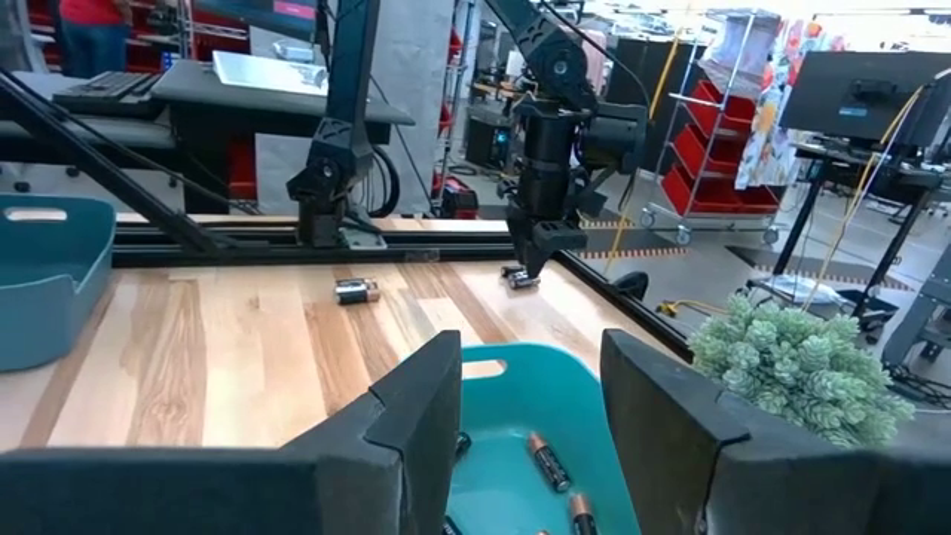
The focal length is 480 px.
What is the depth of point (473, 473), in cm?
35.3
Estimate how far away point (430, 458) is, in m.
0.077
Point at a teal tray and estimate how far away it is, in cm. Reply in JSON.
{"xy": [543, 399], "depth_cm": 38.6}
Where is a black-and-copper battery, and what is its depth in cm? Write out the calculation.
Pixel: (358, 290)
Opposite edges: (334, 293), (377, 288)
Apparent size = √((377 − 334)² + (293 − 288)²) = 43 px
Real size ≈ 4.9 cm
Distance from the camera = focal length × real size ÷ apparent size = 480 × 4.9 ÷ 43 = 54.7 cm
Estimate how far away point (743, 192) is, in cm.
391.0
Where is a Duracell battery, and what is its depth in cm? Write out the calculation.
Pixel: (546, 461)
Opposite edges: (529, 434), (566, 490)
Apparent size = √((566 − 529)² + (490 − 434)²) = 67 px
Real size ≈ 5.2 cm
Distance from the camera = focal length × real size ÷ apparent size = 480 × 5.2 ÷ 67 = 37.3 cm
